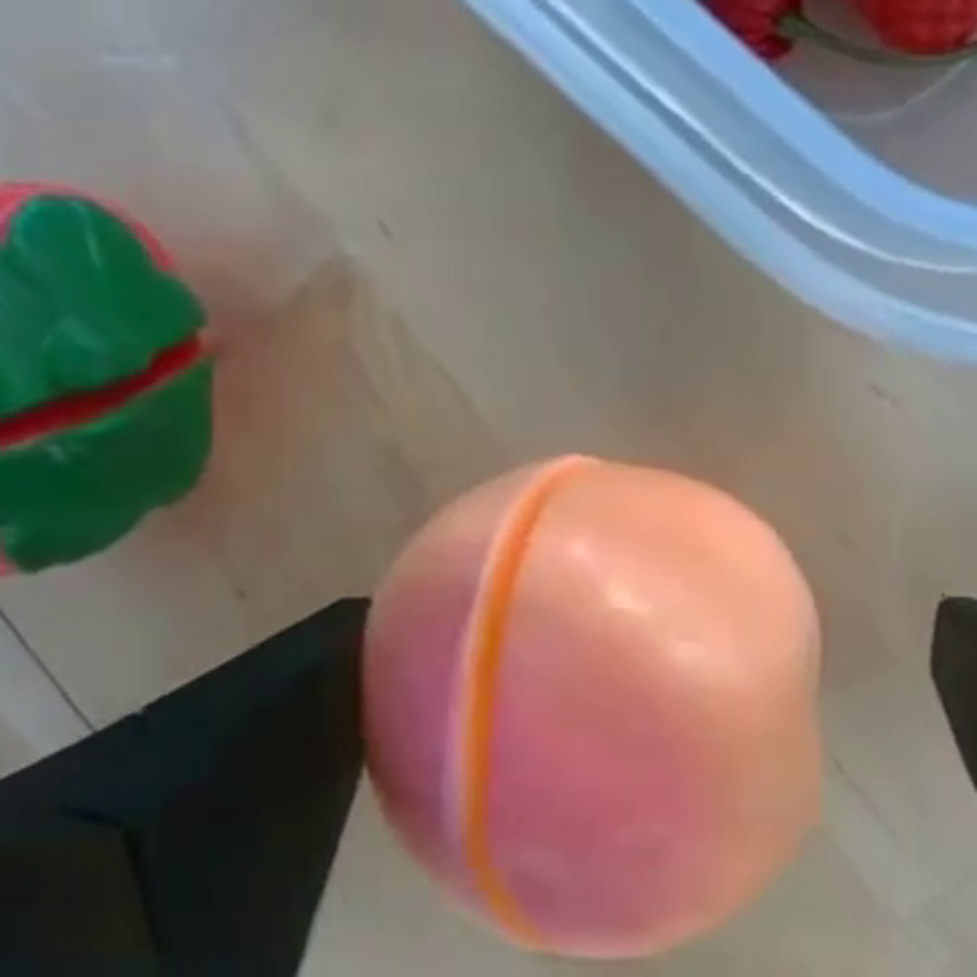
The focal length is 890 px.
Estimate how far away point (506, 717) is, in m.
0.084
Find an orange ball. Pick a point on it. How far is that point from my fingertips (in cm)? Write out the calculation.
Where the fingertips would meet: pixel (682, 635), depth: about 10.9 cm
Orange ball: pixel (592, 674), depth: about 8.4 cm
Ahead = object depth - fingertip depth = 8.4 - 10.9 = -2.5 cm
Right of the fingertips: about -1.1 cm
Down from the fingertips: about -0.1 cm
Total distance = sqrt(ahead^2 + right^2 + down^2) = sqrt((-2.5)^2 + (-1.1)^2 + (-0.1)^2) = 2.7 cm
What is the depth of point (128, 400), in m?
0.100
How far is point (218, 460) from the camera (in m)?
0.129
